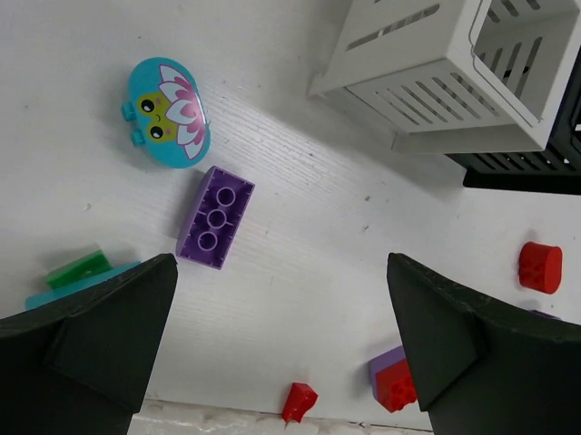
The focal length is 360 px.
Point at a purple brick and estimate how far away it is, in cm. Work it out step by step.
Position in the image: (211, 226)
Edge pixels: (196, 261), (231, 174)
Apparent span = sqrt((231 - 196)**2 + (261 - 174)**2) = 94 px
True span ~ 6.3 cm
Distance = focal length * true span / apparent span = 360 * 6.3 / 94 = 24.1 cm
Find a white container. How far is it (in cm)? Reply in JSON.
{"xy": [468, 74], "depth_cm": 17.5}
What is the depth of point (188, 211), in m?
0.247
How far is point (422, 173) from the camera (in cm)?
35.1
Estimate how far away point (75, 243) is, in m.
0.218
